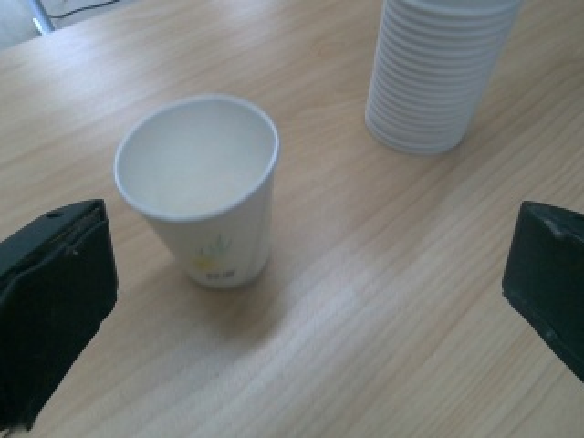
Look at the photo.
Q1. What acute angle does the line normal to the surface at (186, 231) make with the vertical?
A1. 84 deg

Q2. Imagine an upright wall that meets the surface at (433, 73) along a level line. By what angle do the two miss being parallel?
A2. 1 deg

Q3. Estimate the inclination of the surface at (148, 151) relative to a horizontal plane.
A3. 65 deg

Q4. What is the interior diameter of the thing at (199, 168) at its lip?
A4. 6.4cm

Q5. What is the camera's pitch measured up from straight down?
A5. 37 deg

